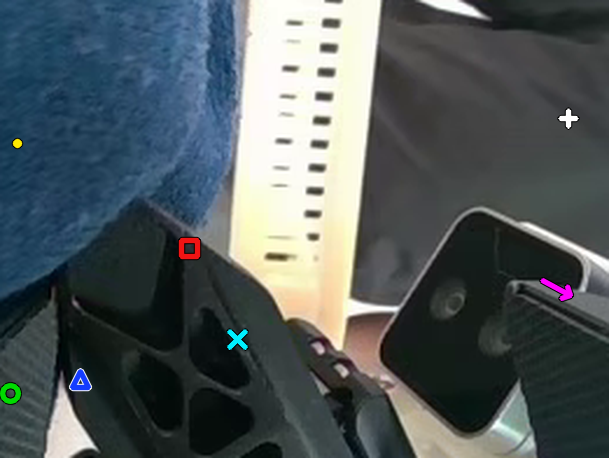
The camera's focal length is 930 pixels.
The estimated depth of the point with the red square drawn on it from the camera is 4.2 inches.
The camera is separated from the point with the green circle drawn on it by 3.1 inches.
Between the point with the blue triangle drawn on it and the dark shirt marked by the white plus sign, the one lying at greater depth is the dark shirt marked by the white plus sign.
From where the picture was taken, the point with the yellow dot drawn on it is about 2.9 inches away.
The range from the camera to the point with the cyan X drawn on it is 4.3 inches.
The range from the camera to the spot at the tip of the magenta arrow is 3.9 inches.
